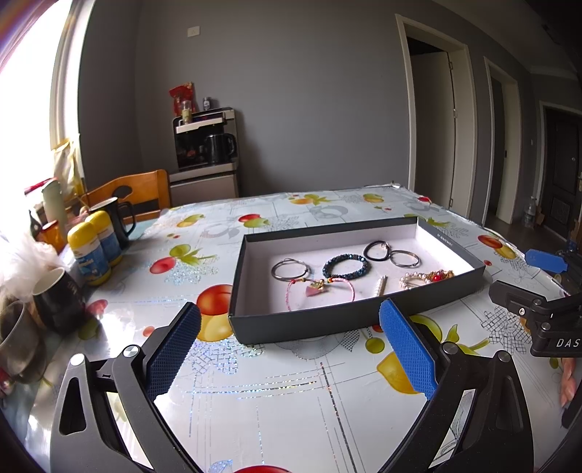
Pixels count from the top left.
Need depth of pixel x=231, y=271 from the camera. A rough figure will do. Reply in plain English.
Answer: Seen from the camera, pixel x=231, y=271 lies at a depth of 31 centimeters.
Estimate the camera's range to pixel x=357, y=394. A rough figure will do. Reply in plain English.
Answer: Seen from the camera, pixel x=357, y=394 lies at a depth of 14 centimeters.
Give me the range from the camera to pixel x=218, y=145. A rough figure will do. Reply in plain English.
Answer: The camera sees pixel x=218, y=145 at a depth of 116 centimeters.
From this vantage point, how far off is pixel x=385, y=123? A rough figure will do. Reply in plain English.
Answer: The depth of pixel x=385, y=123 is 137 centimeters.
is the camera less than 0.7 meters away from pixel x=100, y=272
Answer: Yep
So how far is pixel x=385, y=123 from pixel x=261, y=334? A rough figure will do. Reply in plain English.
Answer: The 3D distance between pixel x=385, y=123 and pixel x=261, y=334 comes to 166 centimeters.
